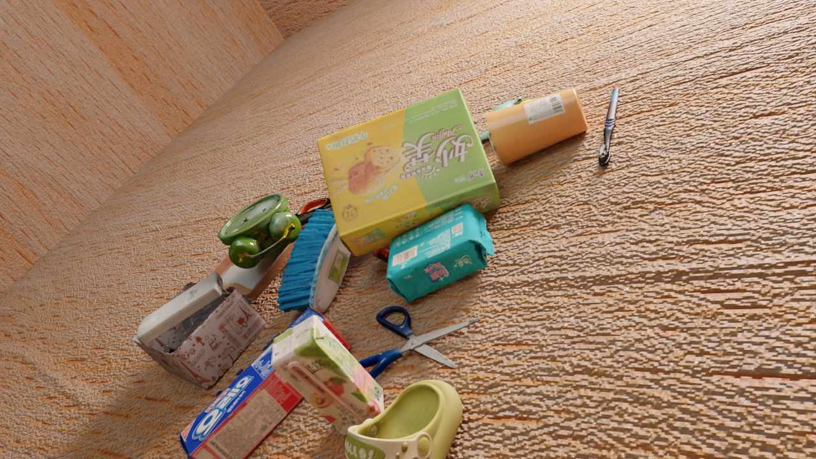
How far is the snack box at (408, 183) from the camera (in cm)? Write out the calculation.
Opposite edges: (329, 199), (482, 146)
True span ≈ 21.3 cm
Apparent span = √((482 − 329)² + (199 − 146)²) = 162 px
Focal length ≈ 580 px
Distance = focal length × true span / apparent span = 580 × 21.3 / 162 = 76.3 cm
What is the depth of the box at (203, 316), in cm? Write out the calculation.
Opposite edges: (290, 243), (171, 372)
True span ≈ 27.2 cm
Apparent span = √((290 − 171)² + (372 − 243)²) = 176 px
Distance = focal length × true span / apparent span = 580 × 27.2 / 176 = 89.6 cm
